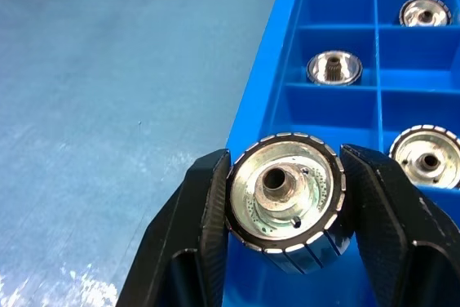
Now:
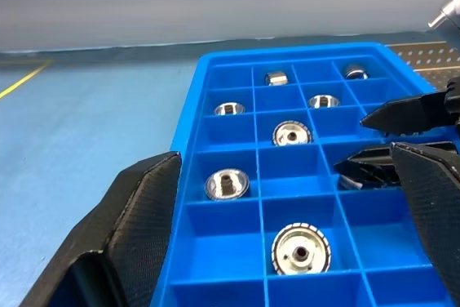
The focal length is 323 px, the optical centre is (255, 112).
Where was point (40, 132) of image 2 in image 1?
[133, 2]
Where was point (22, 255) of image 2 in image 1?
[121, 117]
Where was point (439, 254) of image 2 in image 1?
on the gripper
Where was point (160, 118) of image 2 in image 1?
out of view
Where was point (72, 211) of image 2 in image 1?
[163, 82]
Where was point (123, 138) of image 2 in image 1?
[213, 12]
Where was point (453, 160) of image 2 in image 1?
on the gripper
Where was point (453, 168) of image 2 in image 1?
on the gripper
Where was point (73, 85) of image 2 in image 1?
out of view
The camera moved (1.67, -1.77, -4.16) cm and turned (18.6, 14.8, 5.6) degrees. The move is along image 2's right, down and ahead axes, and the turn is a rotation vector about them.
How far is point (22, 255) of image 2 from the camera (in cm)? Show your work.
Same point in image 1: (121, 117)
Lens distortion: too large to triangulate
Depth ≈ 27.8 cm
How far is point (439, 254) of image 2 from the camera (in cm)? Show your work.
Same point in image 1: it moves with the camera, so can't triangulate
Depth ≈ 8.0 cm
